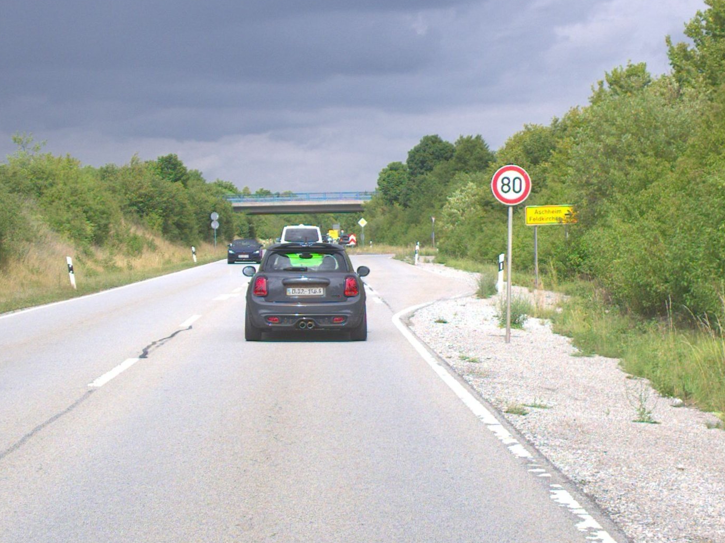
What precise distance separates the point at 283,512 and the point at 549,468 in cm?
241

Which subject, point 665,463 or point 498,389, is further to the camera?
point 498,389

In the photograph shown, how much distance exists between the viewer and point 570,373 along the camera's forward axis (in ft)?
69.9

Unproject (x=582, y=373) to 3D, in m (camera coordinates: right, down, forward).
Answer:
(2.63, 1.21, 21.59)

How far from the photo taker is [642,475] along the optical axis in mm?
11571

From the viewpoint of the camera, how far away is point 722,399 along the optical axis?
19.0 metres

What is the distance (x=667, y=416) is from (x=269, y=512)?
7.93m

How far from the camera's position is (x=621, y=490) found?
11019 millimetres

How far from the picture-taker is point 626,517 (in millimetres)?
10040

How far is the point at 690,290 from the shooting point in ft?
85.7

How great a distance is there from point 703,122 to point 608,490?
112 feet

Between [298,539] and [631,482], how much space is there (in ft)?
10.1

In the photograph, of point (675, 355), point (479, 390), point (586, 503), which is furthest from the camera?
point (675, 355)

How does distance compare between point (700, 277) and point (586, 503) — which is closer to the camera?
point (586, 503)

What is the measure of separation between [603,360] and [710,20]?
30959mm

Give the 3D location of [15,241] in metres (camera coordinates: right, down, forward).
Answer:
(-11.69, -0.99, 60.43)

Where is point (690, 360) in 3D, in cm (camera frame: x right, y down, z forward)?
(396, 107, 2173)

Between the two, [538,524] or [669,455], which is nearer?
[538,524]

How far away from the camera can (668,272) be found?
27779 millimetres

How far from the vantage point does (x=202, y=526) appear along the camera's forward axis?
30.8 ft

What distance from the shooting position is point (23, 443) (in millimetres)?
13173

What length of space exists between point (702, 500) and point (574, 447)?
8.52 ft

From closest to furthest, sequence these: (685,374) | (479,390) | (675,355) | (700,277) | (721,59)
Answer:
(479,390) → (685,374) → (675,355) → (700,277) → (721,59)
